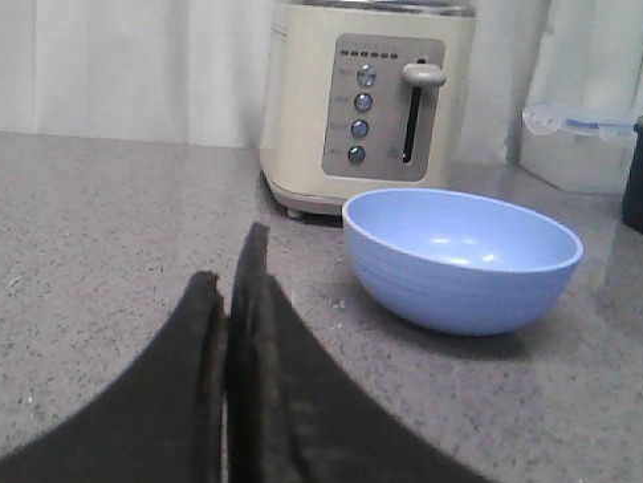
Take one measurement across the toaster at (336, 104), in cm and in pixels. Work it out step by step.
True span ≈ 16.6 cm
Edges: (265, 98), (462, 117)
Span in the image = √((462 − 265)² + (117 − 98)²) = 198 px
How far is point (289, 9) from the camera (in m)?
0.510
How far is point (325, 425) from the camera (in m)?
0.068
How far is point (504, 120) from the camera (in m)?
0.780
